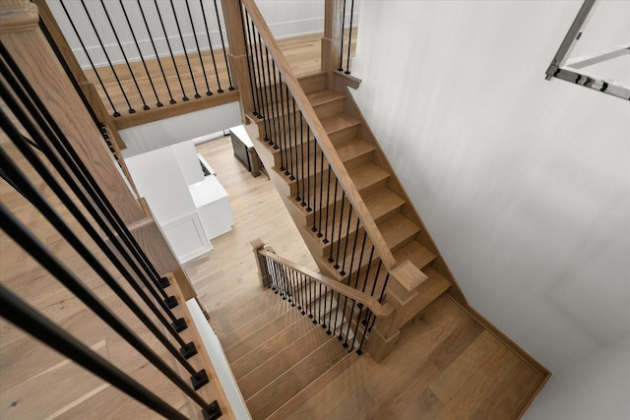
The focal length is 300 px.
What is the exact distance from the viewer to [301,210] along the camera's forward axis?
2.56 metres

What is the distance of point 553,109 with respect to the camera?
1.74 metres

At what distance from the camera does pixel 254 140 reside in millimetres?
2756

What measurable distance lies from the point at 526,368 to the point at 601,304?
2.95 feet

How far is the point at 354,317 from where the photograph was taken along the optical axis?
2.88 metres

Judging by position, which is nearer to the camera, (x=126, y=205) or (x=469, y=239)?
(x=126, y=205)

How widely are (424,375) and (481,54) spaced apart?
7.78 feet

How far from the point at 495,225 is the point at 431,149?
808 mm

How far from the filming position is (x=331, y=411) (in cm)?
210

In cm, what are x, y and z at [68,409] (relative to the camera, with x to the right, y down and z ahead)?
(-77, 63, 93)

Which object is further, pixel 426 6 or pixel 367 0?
pixel 367 0

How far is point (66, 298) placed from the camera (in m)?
1.21

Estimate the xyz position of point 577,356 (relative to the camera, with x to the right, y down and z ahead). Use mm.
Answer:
(1776, 993, 2014)

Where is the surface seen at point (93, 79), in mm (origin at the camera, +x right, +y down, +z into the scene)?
(-2378, -1402, 3186)

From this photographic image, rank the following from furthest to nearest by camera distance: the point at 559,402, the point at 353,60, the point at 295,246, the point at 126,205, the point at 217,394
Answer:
1. the point at 295,246
2. the point at 353,60
3. the point at 559,402
4. the point at 126,205
5. the point at 217,394

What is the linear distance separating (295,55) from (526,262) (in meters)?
3.27

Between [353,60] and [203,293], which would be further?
[203,293]

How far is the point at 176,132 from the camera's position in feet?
8.70

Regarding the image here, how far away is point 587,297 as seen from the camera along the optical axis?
6.07 feet

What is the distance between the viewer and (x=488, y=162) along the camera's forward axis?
218 cm

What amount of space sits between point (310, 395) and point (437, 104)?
2.43m

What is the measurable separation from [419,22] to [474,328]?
2.59 m

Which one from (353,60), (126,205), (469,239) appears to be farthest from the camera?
(353,60)
